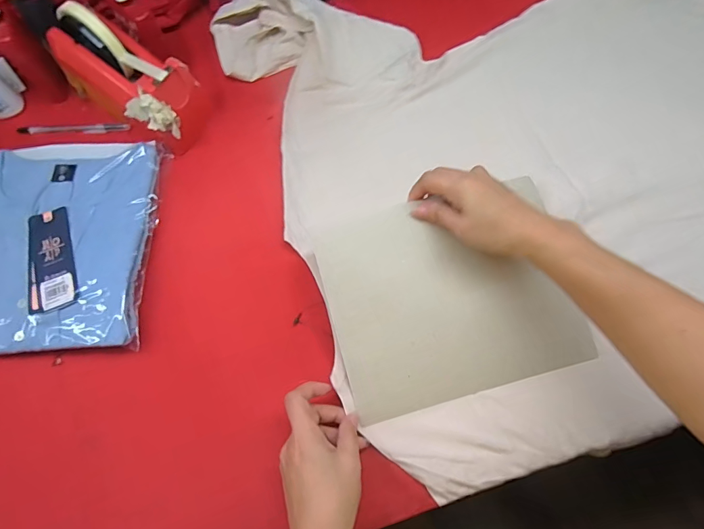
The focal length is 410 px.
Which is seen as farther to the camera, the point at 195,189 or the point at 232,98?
the point at 232,98

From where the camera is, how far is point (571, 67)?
554mm

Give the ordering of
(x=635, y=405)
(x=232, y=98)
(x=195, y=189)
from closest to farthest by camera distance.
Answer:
(x=635, y=405) → (x=195, y=189) → (x=232, y=98)

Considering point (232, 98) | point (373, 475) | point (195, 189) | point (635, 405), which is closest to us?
point (373, 475)

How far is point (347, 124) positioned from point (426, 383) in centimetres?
32.5

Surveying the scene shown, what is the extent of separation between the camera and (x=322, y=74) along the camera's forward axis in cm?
52.6

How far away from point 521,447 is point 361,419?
154mm

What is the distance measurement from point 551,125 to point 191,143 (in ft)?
1.474

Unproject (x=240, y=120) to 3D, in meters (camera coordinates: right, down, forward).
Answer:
(-0.145, -0.185, 0.520)

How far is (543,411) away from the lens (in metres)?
0.406

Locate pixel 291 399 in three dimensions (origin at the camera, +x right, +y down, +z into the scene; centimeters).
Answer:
(-5.4, 11.7, 34.9)

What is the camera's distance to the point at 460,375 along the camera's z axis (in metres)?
0.412

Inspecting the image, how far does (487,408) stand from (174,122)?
45.2 centimetres

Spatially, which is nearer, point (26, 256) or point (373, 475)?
point (373, 475)

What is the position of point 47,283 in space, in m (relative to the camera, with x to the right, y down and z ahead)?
(-0.319, 0.020, 0.408)

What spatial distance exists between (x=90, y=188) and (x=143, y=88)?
0.431ft

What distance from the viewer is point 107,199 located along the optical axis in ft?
1.480

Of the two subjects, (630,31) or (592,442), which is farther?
(630,31)

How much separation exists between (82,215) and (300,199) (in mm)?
245

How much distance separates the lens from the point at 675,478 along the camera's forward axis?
420mm

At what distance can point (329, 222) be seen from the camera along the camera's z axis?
48.4cm

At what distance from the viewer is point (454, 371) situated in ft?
1.351

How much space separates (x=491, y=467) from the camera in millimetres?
390
